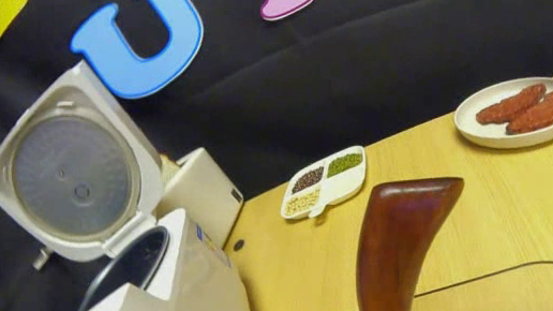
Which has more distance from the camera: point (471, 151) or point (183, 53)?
Point (183, 53).

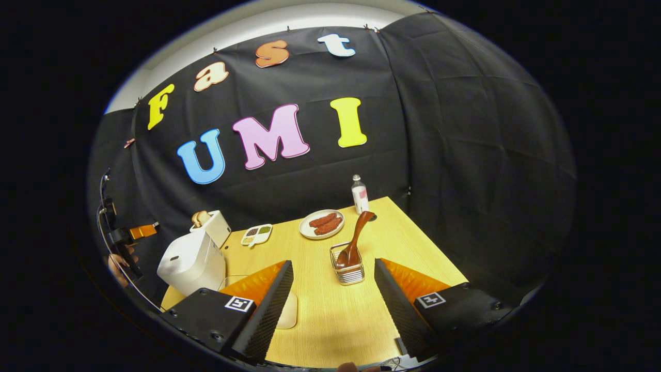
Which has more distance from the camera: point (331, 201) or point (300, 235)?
Point (331, 201).

